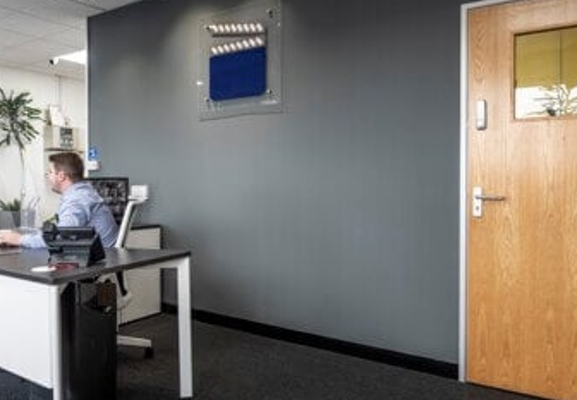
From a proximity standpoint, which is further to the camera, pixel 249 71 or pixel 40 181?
pixel 40 181

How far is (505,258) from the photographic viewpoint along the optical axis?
3.03 meters

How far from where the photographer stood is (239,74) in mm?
3812

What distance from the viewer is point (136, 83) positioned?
4412 millimetres

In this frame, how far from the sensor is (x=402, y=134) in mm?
3290

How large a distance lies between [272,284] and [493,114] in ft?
5.93

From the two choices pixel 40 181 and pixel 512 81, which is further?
pixel 40 181

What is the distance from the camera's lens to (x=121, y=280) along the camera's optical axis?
3.25 metres

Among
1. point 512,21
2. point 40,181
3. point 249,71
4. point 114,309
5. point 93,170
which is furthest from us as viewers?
point 40,181

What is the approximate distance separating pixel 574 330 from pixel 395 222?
3.40 ft

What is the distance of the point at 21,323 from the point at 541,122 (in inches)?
109

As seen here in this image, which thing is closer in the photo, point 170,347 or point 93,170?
point 170,347

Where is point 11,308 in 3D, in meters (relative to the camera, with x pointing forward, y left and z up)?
(2.05, 1.20, -0.47)

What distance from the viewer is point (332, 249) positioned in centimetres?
353

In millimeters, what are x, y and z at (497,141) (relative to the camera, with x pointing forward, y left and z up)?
(3031, -1112, 328)

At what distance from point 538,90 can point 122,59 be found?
3.30 meters

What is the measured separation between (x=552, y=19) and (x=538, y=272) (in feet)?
4.35

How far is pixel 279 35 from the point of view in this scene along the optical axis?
3.69 meters

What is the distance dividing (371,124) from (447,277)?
1.03 meters

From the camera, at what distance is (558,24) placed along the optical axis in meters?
2.89

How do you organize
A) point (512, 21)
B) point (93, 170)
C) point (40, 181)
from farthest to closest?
1. point (40, 181)
2. point (93, 170)
3. point (512, 21)

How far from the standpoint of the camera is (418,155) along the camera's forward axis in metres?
3.24

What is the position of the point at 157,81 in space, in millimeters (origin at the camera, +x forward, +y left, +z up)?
(4285, 1163, 1037)
